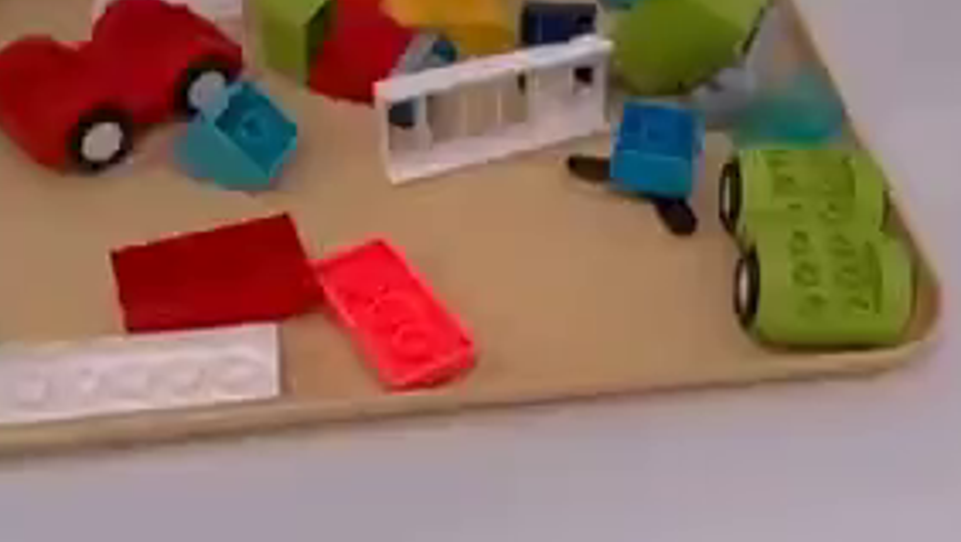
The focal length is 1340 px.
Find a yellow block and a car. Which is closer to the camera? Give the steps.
Yellow block: at (468, 8), depth ≈ 58.9 cm
Car: at (73, 107), depth ≈ 50.7 cm
Depths: 50.7 < 58.9
Closer to the camera: car
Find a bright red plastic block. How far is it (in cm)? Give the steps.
Position in the image: (407, 332)
Endpoints: (358, 344), (427, 289)
Span in the image = √((427 − 358)² + (344 − 289)²) = 88 px
Actual span ≈ 3.1 cm
Distance = focal length × actual span ÷ span in the image = 1340 × 3.1 ÷ 88 = 47.2 cm
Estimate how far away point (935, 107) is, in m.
0.600
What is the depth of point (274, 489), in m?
0.426
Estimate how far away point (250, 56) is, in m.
0.582
